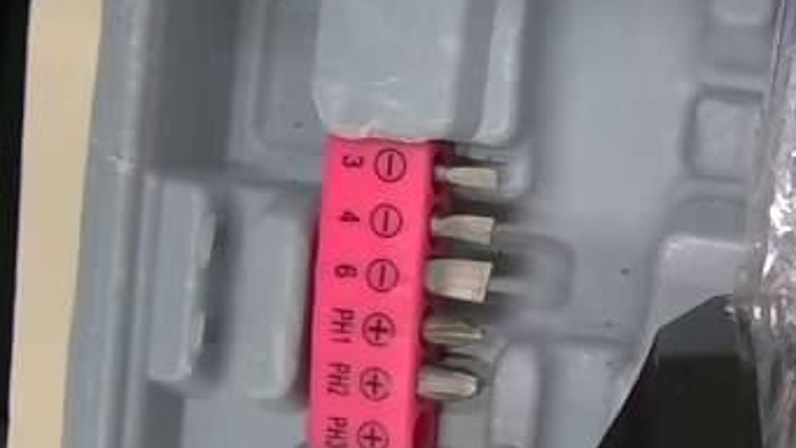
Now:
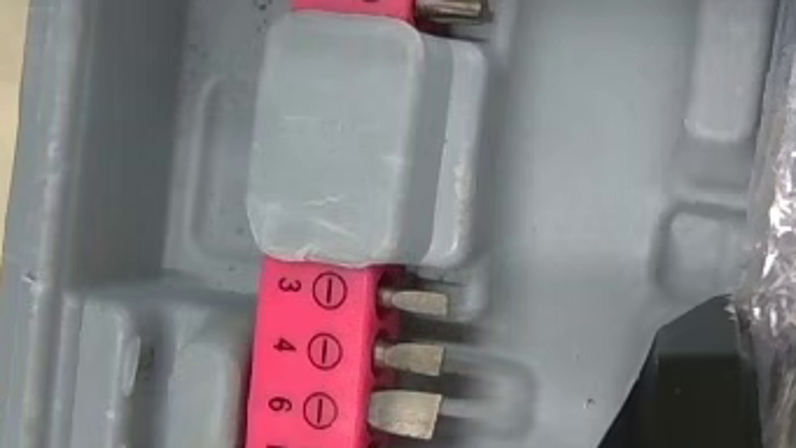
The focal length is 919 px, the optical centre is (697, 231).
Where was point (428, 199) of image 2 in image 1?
[479, 80]
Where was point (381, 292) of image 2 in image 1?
[436, 168]
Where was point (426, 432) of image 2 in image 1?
[478, 296]
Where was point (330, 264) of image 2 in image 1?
[390, 140]
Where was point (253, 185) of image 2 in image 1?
[320, 69]
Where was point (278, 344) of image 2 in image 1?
[343, 215]
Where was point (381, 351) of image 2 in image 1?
[437, 222]
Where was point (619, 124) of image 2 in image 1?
[652, 12]
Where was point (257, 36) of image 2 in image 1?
out of view
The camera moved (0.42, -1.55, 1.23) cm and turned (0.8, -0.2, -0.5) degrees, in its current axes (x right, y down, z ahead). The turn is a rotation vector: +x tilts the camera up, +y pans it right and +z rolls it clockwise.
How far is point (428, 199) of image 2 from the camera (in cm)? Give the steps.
Match in image 1: (479, 80)
Lens distortion: small
Corrected for the turn = (479, 80) rotated by (-0.8, 0.2, 0.5) degrees = (484, 91)
Disparity in y = 91 - 199 = -108 px
Pixels from centre = 91 - 231 = -140 px
Depth = (focal length · move down - pixels from centre · move ahead) / disparity = (919 · (-1.55) - (-140) · 1.23) / (-108) = (-1424.45 - (-172.2)) / (-108) = -1252.25 / (-108) = 11.6 cm
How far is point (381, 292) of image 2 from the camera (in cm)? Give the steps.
Match in image 1: (436, 168)
Lens distortion: small
Corrected for the turn = (436, 168) rotated by (-0.8, 0.2, 0.5) degrees = (440, 179)
Disparity in y = 179 - 292 = -113 px
Pixels from centre = 179 - 231 = -52 px
Depth = (focal length · move down - pixels from centre · move ahead) / disparity = (919 · (-1.55) - (-52) · 1.23) / (-113) = (-1424.45 - (-63.96)) / (-113) = -1360.49 / (-113) = 12.0 cm
